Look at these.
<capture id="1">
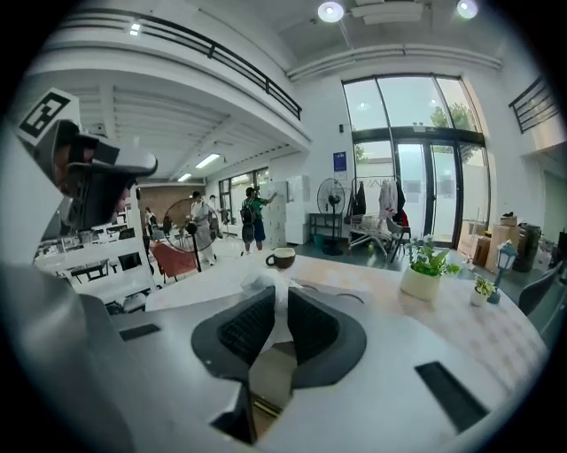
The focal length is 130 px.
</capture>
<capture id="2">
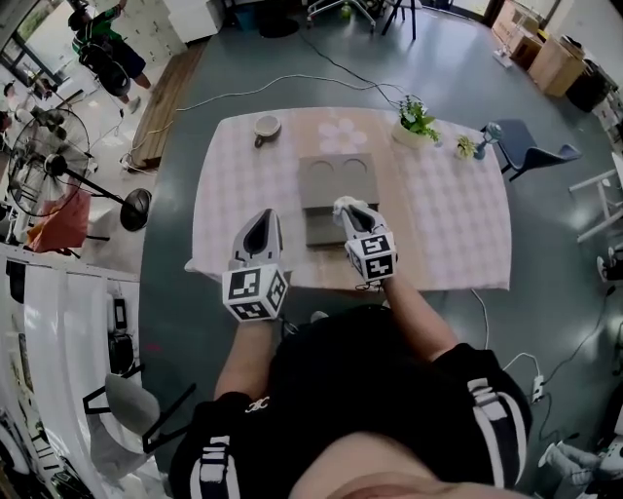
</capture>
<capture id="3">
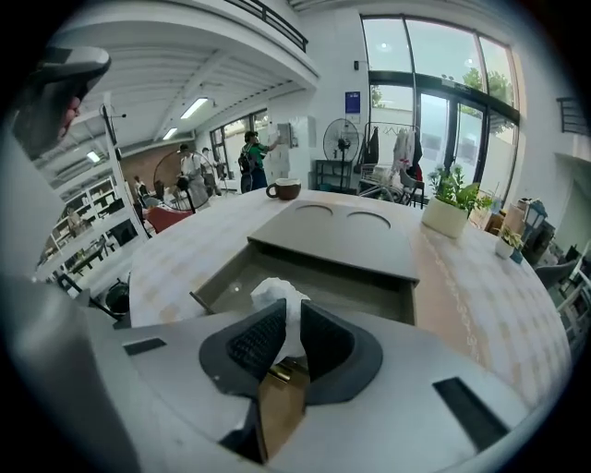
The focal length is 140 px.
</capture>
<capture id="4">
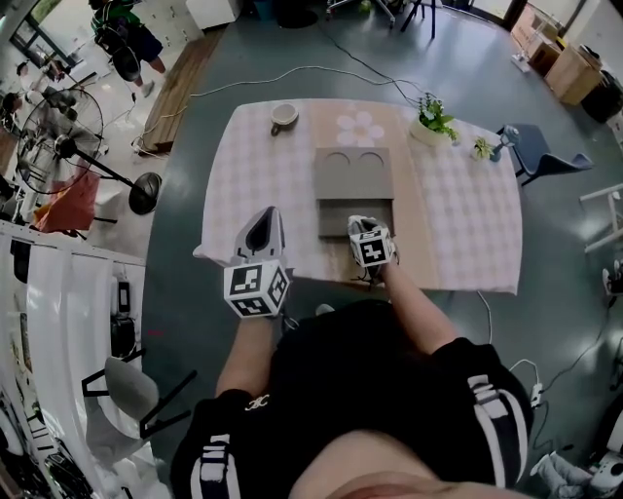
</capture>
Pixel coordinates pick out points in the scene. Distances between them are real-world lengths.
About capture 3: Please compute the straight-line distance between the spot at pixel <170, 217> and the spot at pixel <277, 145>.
approx. 2.71 m
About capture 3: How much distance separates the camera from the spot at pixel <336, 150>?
approx. 2.73 m
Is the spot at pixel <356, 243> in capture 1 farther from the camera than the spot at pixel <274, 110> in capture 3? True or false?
false
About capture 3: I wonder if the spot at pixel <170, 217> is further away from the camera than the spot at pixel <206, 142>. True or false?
false
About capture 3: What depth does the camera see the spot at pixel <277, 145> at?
approx. 3.01 m
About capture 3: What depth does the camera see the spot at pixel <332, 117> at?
approx. 2.49 m
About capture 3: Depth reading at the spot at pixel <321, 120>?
approx. 2.63 m
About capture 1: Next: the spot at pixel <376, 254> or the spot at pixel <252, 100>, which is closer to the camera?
the spot at pixel <252, 100>
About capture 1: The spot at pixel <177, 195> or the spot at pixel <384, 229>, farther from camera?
the spot at pixel <177, 195>
